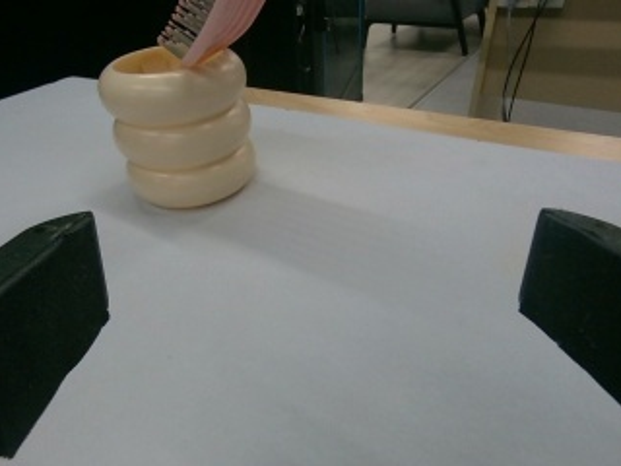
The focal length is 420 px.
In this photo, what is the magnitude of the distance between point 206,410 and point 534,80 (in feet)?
4.877

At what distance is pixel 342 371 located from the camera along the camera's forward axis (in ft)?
0.644

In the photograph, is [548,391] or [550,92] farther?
[550,92]

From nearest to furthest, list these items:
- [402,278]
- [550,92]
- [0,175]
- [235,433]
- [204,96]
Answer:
[235,433] < [402,278] < [204,96] < [0,175] < [550,92]

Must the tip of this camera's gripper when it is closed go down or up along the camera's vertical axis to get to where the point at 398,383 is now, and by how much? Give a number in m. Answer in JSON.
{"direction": "down", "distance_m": 0.061}

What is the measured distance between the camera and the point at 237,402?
185 mm

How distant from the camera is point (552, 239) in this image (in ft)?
0.289

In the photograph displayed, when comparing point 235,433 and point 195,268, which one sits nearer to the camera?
point 235,433

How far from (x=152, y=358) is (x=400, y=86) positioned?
8.933ft

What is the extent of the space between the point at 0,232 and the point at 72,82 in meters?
0.410

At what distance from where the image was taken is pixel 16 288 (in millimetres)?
61

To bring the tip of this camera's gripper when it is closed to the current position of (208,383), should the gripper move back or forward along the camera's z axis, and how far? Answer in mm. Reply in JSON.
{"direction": "forward", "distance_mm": 80}

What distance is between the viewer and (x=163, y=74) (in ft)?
0.850

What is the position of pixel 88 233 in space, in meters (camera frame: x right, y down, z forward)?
(-0.045, 0.000, 0.082)

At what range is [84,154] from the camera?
401 millimetres

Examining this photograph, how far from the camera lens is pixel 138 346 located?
0.691ft

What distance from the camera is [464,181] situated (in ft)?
1.078

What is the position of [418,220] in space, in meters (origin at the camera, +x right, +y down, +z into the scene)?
(0.072, -0.008, 0.291)

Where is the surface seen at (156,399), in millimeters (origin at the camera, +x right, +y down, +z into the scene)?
(-70, 75, 186)

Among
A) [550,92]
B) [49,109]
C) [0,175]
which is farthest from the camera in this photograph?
[550,92]

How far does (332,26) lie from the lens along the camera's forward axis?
169.7cm

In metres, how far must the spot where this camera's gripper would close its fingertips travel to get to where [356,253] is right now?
0.155

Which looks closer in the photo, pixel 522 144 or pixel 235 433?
pixel 235 433

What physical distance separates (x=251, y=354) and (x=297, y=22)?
5.187 ft

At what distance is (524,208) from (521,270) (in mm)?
68

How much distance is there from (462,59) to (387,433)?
3.312m

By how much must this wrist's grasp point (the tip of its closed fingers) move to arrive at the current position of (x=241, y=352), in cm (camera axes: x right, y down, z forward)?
(-3.6, 5.3, 9.4)
